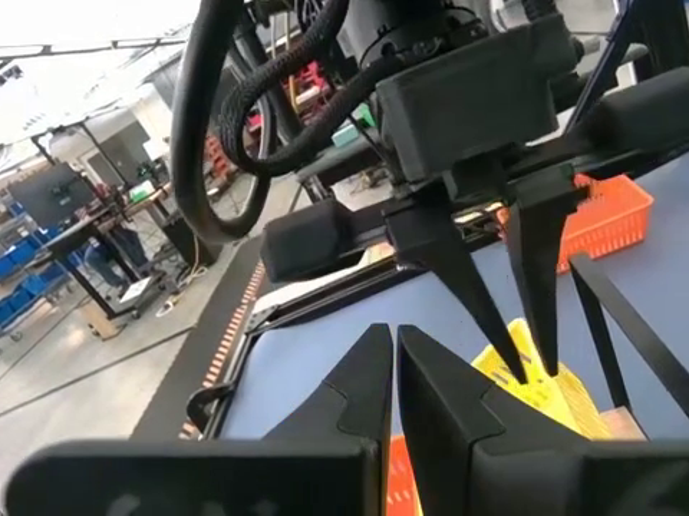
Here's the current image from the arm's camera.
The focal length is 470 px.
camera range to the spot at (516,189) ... 19 cm
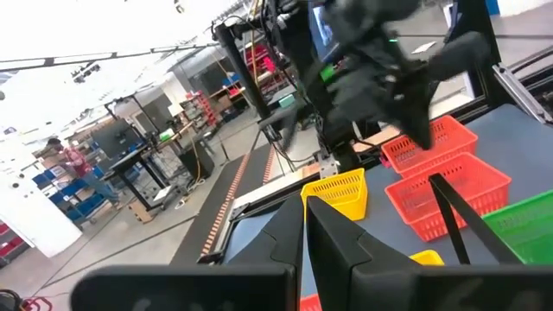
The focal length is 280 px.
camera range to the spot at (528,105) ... 53 cm
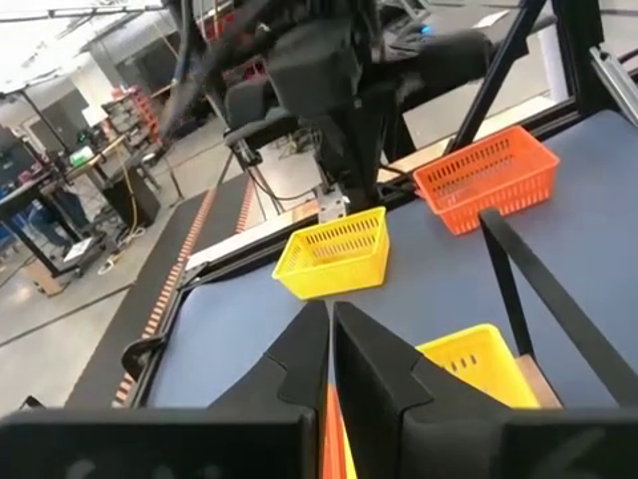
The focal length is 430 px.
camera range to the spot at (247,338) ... 59 cm
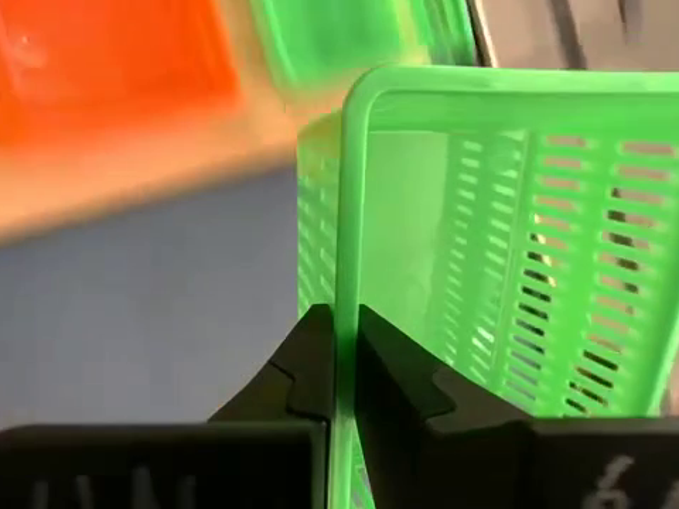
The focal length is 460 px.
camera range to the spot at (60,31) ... 24 cm
